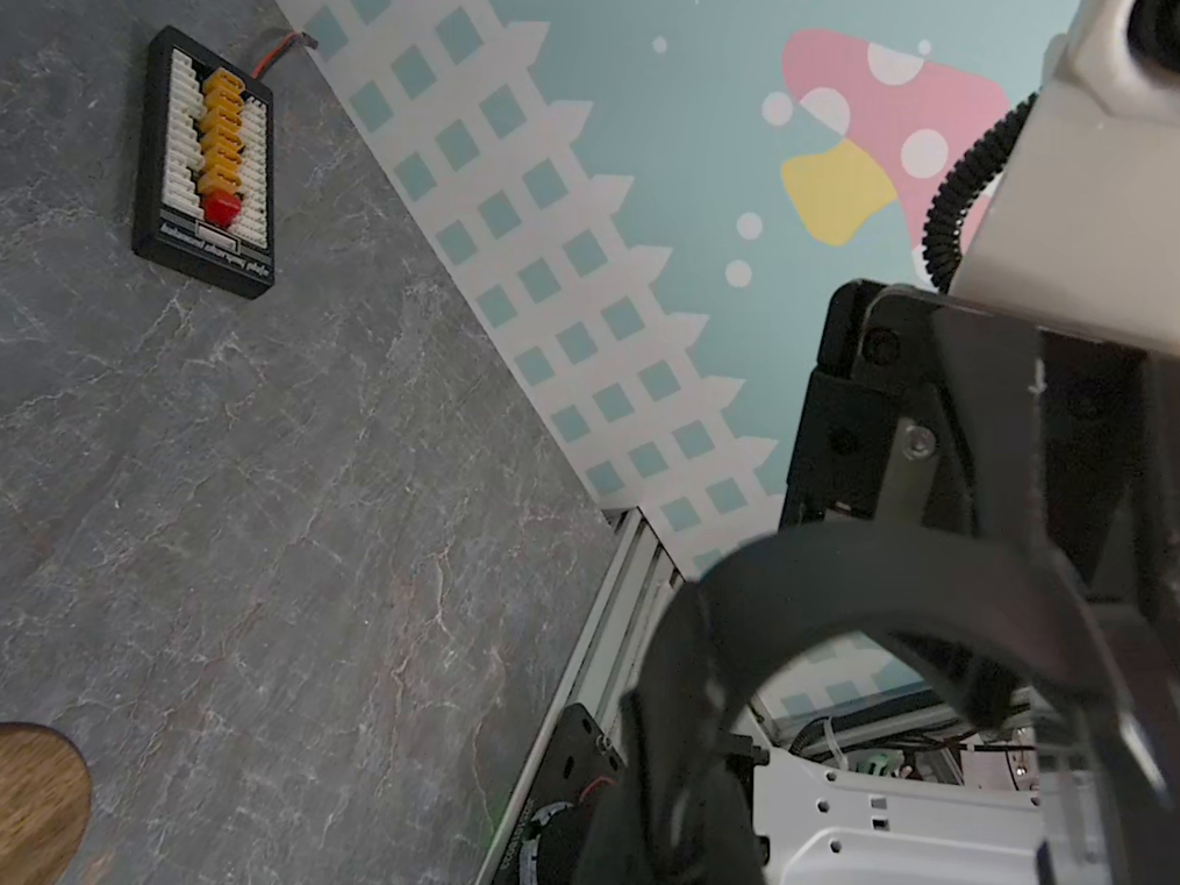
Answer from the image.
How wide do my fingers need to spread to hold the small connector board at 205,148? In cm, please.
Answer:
7.2
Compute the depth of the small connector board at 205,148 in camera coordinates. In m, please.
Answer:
0.437
